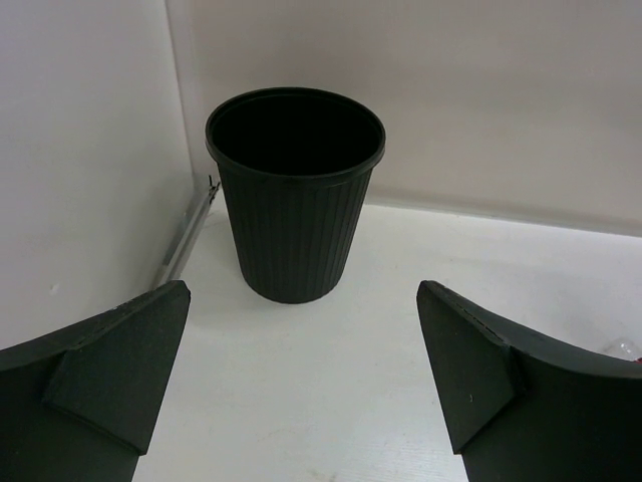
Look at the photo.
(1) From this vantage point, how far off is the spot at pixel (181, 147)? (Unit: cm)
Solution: roughly 79.7 cm
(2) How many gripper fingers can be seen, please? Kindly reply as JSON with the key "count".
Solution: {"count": 2}
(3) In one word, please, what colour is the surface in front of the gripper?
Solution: White
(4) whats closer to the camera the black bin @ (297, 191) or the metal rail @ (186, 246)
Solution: the black bin
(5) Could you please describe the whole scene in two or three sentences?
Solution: A dark, ribbed, open-topped bin stands on a pale surface near a corner, with plain light walls behind it and to the left. Two dark gripper fingers reach in from the lower left and lower right. A small clear and red item is partly visible at the right edge, and a metal strip runs along the base of the left wall.
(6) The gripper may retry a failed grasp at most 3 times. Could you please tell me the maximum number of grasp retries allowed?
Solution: 3 retries
